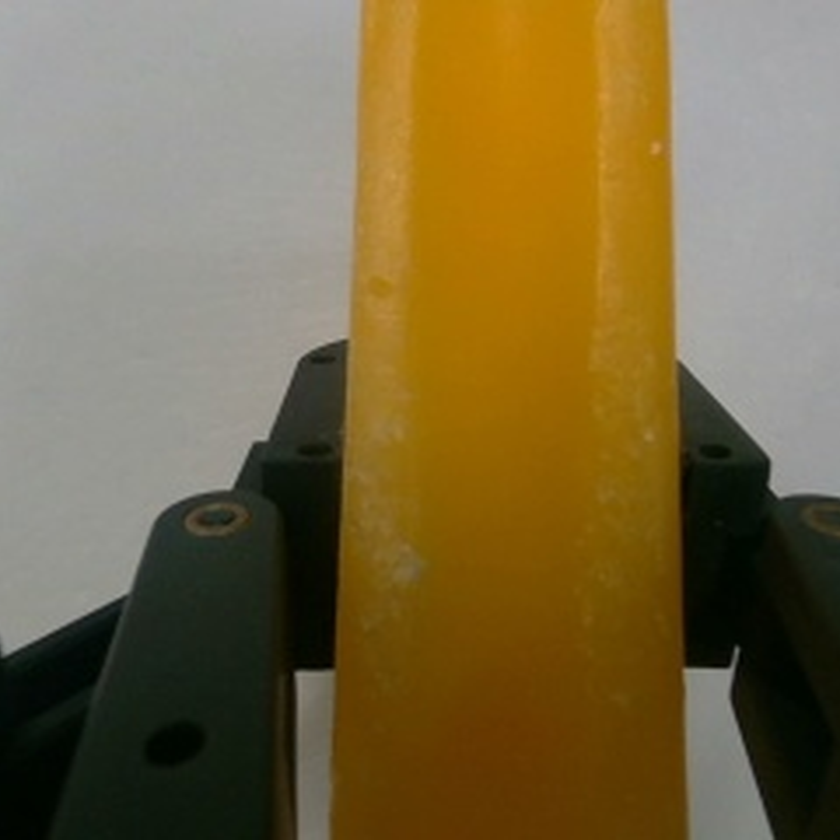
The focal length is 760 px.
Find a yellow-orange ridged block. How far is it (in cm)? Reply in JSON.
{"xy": [509, 621], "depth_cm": 7.0}
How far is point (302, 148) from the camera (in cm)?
15.6
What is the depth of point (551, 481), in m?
0.072
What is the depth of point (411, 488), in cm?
7.3
